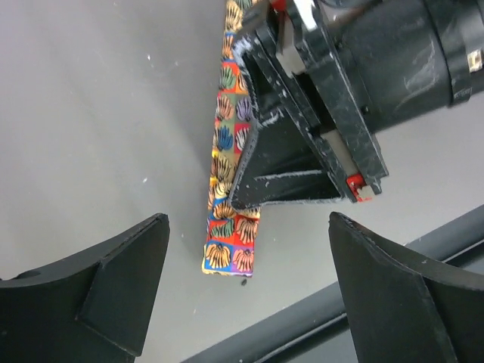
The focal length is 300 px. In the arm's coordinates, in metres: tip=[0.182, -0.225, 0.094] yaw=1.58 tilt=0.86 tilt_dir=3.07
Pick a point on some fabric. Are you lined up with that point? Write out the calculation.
Fabric: pixel (231, 228)
Spot straight below the gripper: (241, 209)
Gap right in the picture ≈ -0.007 m
Gap up in the picture ≈ -0.017 m
Picture right, in the arm's axes = (cos(yaw), sin(yaw)) = (cos(1.58), sin(1.58)) = (-0.009, 1.000)
Picture up, in the arm's axes = (-sin(yaw), cos(yaw)) = (-1.000, -0.009)
Move = gap right × picture right + gap up × picture up = -0.007 × (-0.009, 1.000) + (-0.017) × (-1.000, -0.009) = (0.017, -0.007) m
Goal = tip + move = (0.182, -0.225) + (0.017, -0.007) = (0.199, -0.232) m
Length of the move = √(0.017² + (-0.007)²) = 0.018 m
Lined up (within 0.02 m)? 0.018 < 0.02, so yes
